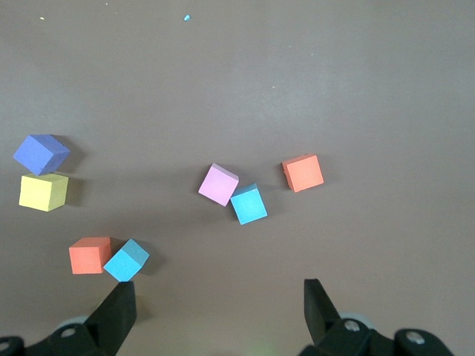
Question: After turning the image 90 degrees clockwise, is the orange block at pixel column 302, row 170 above or below the purple block at pixel column 220, row 183? Answer in JSON.
Answer: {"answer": "below"}

Question: Hauling the orange block at pixel column 302, row 170 over to the purple block at pixel column 220, row 183, which side of the orange block at pixel column 302, row 170 is the leading side, right or left? Answer in JSON.
Answer: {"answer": "left"}

